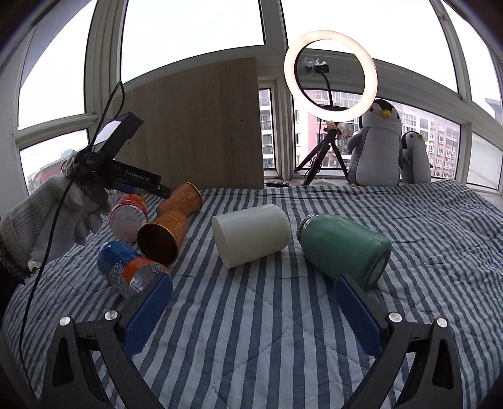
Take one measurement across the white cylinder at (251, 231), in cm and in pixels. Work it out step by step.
Actual span ≈ 6.8 cm
Endpoints: (244, 209), (260, 257)
Apparent span = √((260 − 244)² + (257 − 209)²) = 51 px
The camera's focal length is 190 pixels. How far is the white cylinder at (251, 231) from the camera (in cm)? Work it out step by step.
Depth = focal length × actual span / apparent span = 190 × 6.8 / 51 = 25.3 cm
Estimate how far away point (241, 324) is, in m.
0.180
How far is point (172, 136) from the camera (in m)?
0.533
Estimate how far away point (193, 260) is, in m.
0.285
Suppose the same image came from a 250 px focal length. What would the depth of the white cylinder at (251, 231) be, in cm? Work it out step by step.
Depth = focal length × actual span / apparent span = 250 × 6.8 / 51 = 33.3 cm
